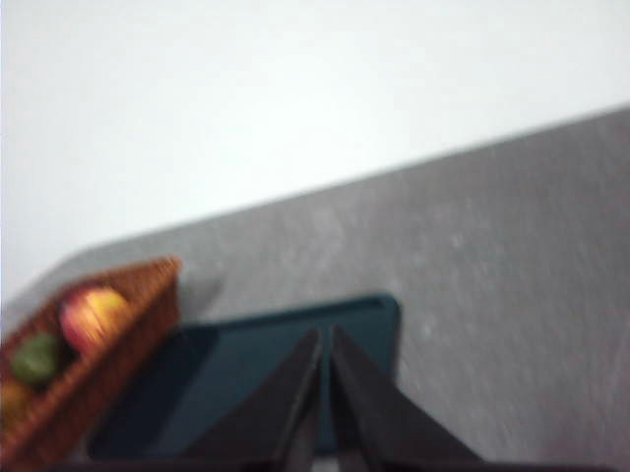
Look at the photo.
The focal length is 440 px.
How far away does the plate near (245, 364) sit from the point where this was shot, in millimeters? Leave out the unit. 408
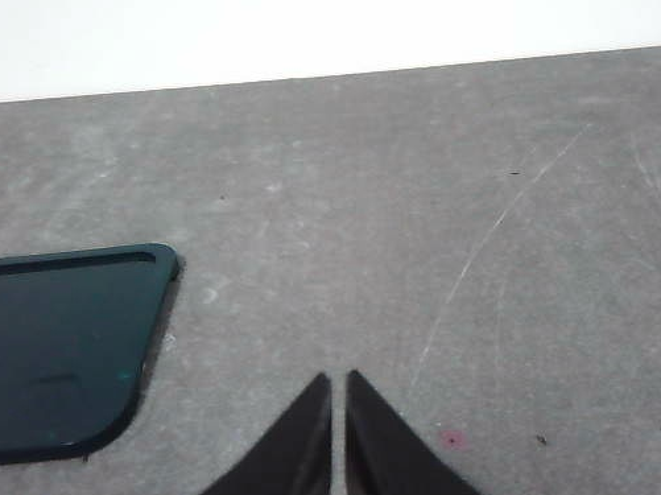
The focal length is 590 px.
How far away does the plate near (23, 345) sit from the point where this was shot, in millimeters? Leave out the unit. 324
